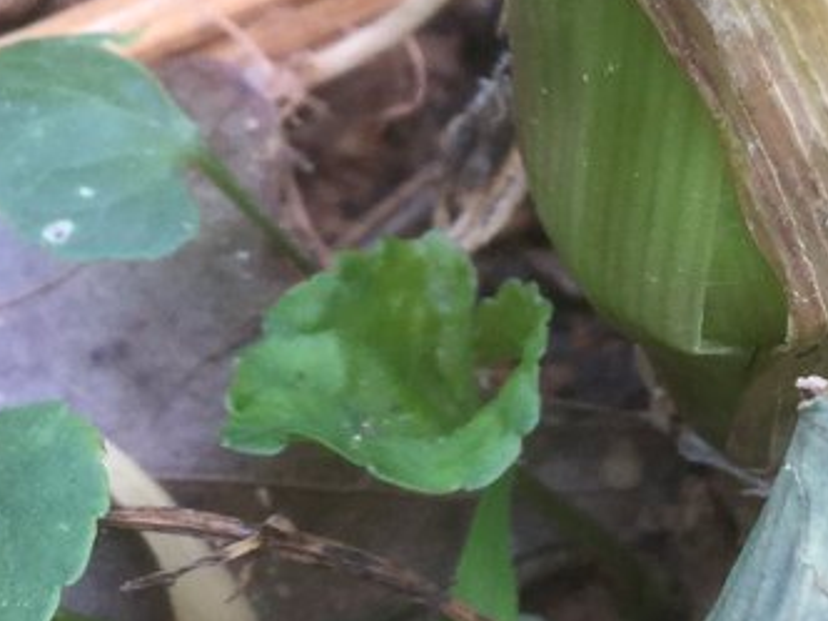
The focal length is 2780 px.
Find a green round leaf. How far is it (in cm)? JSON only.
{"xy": [397, 367], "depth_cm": 20.2}
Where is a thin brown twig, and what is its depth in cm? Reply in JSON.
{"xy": [380, 577], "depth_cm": 19.6}
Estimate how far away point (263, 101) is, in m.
0.24
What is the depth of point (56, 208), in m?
0.21
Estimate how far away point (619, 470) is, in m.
0.23
